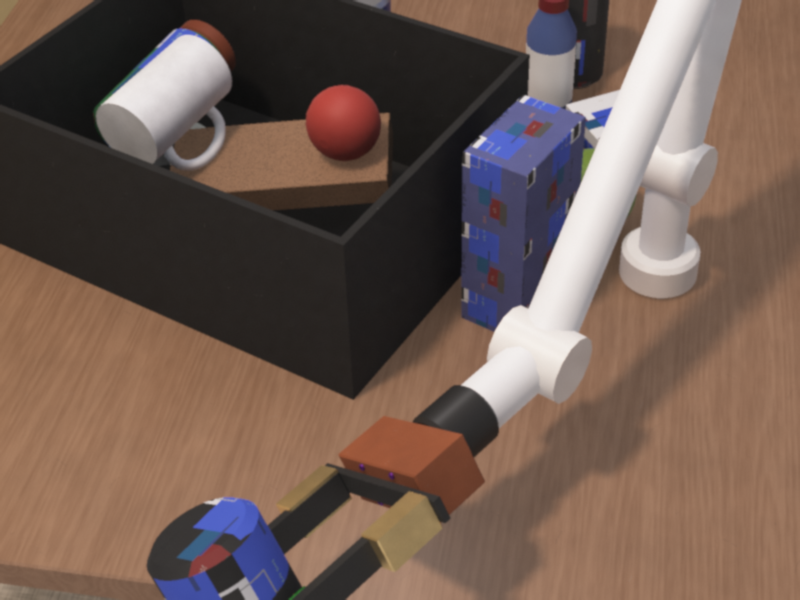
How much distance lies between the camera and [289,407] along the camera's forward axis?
3.854ft

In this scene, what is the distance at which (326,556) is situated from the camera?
3.483ft

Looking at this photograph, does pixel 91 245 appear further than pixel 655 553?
Yes

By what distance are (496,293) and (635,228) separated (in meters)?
0.20

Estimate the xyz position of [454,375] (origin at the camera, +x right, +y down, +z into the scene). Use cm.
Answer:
(4.6, 6.4, 119.8)

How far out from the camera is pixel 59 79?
1320 millimetres

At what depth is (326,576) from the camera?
0.88m

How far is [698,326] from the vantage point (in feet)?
4.05

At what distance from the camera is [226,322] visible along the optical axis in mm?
1212

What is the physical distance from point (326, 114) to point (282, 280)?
0.573 feet

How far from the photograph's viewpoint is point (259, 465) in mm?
1129

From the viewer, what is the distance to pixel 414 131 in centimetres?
137.4

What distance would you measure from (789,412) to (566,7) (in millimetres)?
472

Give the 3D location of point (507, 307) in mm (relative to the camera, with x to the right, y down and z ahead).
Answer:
(92, 6, 1205)

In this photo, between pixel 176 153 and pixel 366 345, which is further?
pixel 176 153

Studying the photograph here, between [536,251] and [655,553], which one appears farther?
[536,251]

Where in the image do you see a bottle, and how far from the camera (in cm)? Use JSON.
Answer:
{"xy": [551, 53], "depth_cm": 140.8}

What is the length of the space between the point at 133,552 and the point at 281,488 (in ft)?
0.41
